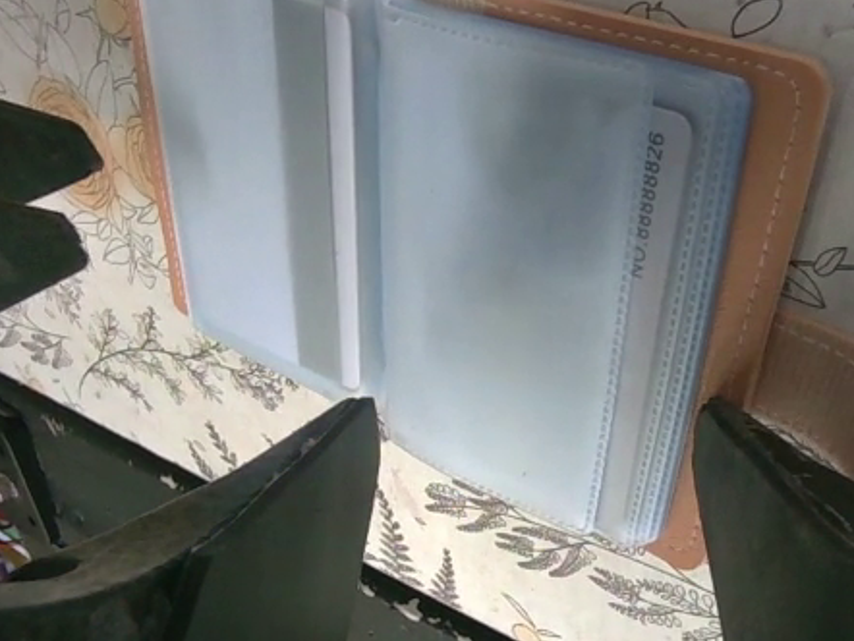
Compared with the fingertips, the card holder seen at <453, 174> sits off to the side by 1.4 centimeters left.
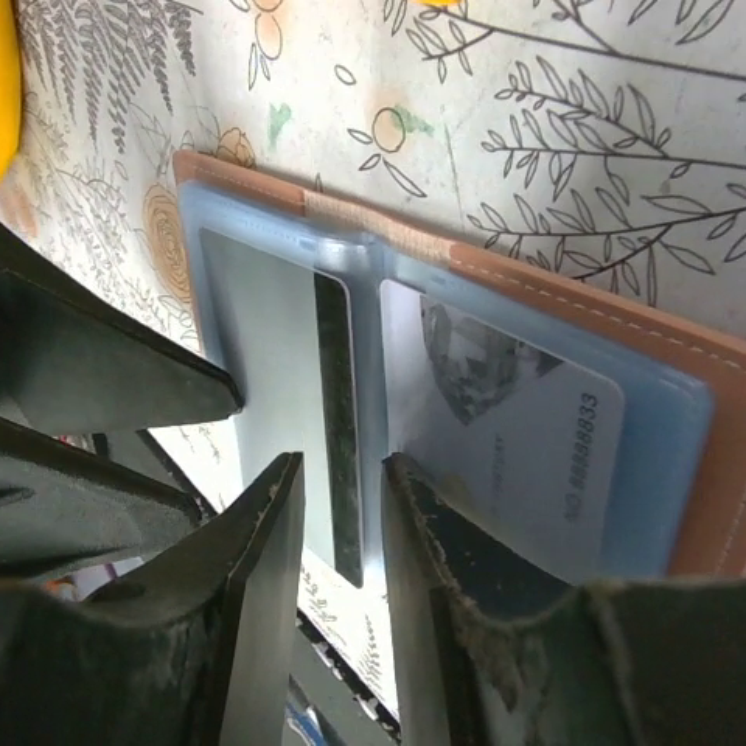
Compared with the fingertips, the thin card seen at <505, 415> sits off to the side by 2.8 centimeters right.
